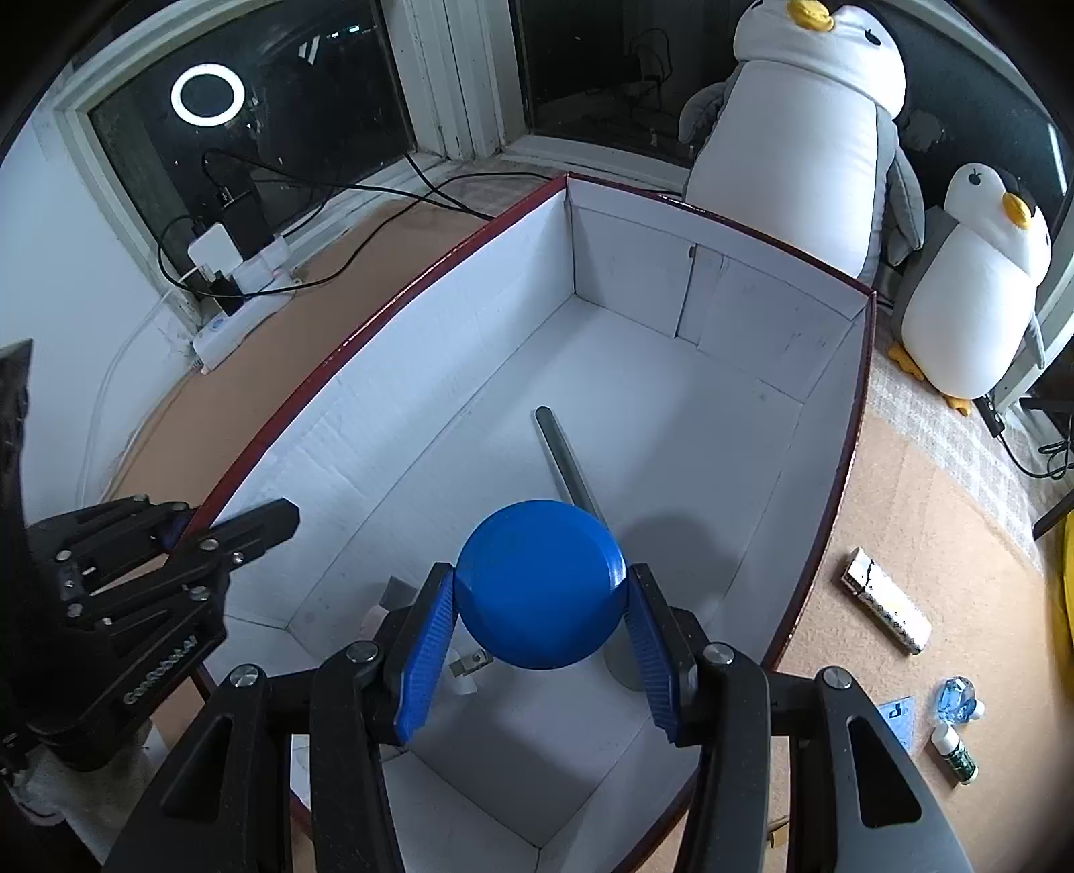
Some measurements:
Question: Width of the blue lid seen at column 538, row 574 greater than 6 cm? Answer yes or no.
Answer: No

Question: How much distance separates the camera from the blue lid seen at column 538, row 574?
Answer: 0.111 m

